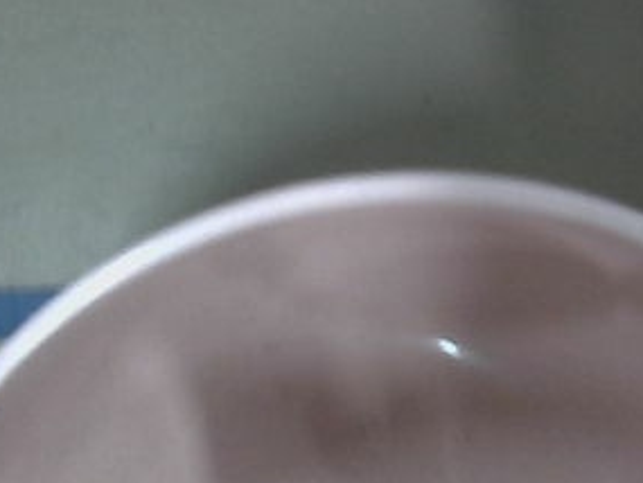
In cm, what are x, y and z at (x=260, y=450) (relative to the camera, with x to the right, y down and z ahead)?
(-1.2, 4.1, 20.1)

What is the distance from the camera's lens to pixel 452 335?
0.636 ft

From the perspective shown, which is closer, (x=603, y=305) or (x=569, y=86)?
(x=603, y=305)

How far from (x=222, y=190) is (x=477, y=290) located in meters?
0.053

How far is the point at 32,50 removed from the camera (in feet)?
0.656

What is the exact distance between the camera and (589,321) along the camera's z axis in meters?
0.180

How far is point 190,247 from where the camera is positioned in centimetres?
13.2

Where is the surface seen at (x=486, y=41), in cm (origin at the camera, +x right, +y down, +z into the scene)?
(3.1, -3.7, 19.9)

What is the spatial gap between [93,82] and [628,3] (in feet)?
0.328

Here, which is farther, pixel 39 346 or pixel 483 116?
pixel 483 116

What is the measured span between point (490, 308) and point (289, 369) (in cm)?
3.9

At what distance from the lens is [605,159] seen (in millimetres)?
202

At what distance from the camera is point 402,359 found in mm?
197

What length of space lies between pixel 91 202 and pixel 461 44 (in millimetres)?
76

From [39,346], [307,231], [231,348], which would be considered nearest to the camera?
[39,346]

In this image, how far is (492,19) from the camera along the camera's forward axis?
19.9cm

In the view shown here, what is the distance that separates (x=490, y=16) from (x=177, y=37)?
5.8 centimetres

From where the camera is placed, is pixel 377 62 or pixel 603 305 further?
pixel 377 62

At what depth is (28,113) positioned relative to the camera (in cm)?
20.1

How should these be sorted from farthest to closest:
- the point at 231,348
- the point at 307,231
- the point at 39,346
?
1. the point at 231,348
2. the point at 307,231
3. the point at 39,346

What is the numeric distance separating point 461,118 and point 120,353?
7.8 centimetres

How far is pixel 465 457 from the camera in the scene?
0.201 m

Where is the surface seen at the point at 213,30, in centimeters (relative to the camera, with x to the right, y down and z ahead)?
(-2.0, -3.9, 19.9)
